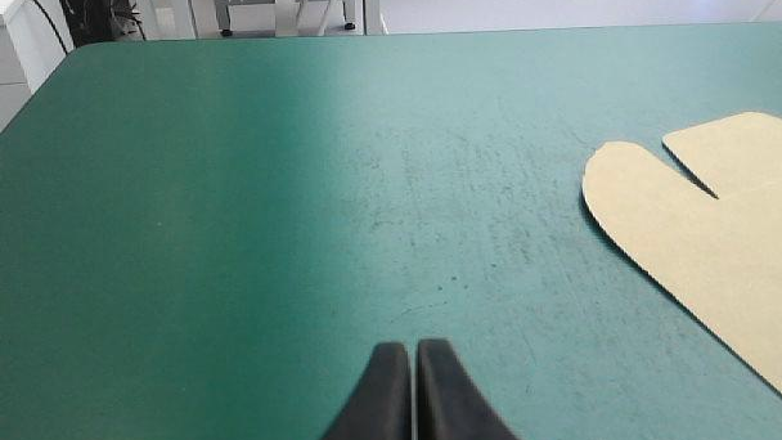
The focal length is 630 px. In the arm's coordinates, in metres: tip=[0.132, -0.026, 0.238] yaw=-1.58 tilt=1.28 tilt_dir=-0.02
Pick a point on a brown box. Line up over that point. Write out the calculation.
Brown box: at (733, 239)
Going straight down, the gripper lands: below the picture
Error right in the picture ≈ 0.233 m
Error up in the picture ≈ 0.261 m
Picture right, in the arm's axes = (cos(yaw), sin(yaw)) = (cos(-1.58), sin(-1.58)) = (-0.009, -1.000)
Picture up, in the arm's axes = (-sin(yaw), cos(yaw)) = (1.000, -0.009)
Move = error right · picture right + error up · picture up = 0.233 · (-0.009, -1.000) + 0.261 · (1.000, -0.009) = (0.259, -0.235) m
New position = tip + move = (0.132, -0.026) + (0.259, -0.235) = (0.391, -0.261) m
Length of the move = √(0.259² + (-0.235)²) = 0.350 m
Already lined up (within 0.02 m)? 0.350 ≥ 0.02, so no
